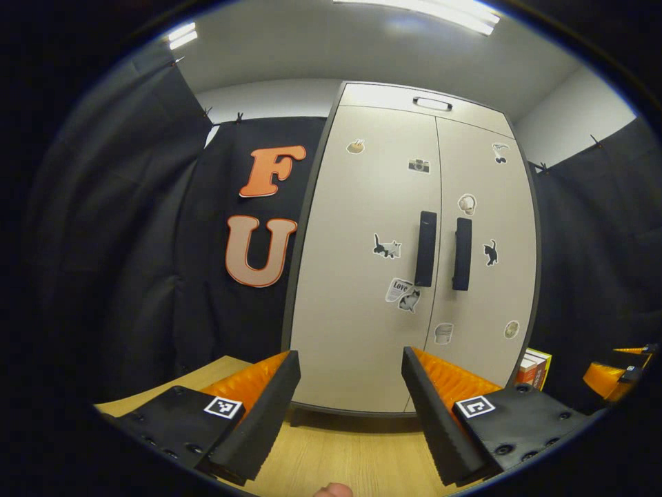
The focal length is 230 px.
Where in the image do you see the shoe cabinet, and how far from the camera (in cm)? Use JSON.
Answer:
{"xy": [393, 276], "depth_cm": 37.8}

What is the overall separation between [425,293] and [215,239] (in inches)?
36.25

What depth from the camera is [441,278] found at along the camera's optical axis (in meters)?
0.362

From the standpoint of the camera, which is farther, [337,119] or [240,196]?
[240,196]

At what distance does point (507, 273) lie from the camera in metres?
0.340

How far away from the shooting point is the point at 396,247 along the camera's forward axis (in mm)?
384

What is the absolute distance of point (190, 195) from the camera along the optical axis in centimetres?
85.2

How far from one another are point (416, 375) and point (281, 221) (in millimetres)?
862

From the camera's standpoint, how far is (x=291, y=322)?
393 mm

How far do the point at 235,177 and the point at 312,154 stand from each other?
390mm

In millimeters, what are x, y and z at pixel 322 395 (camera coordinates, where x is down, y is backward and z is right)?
(350, -371, -27)

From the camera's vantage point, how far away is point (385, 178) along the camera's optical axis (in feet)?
1.345

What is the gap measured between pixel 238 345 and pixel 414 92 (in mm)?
1317

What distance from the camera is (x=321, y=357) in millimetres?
378

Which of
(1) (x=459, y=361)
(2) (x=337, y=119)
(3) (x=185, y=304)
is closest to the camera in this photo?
(1) (x=459, y=361)

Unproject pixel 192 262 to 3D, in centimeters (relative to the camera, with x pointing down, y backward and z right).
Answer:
(6.9, -86.6, -63.7)

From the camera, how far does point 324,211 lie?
1.362 ft

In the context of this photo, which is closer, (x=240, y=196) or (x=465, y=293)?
(x=465, y=293)
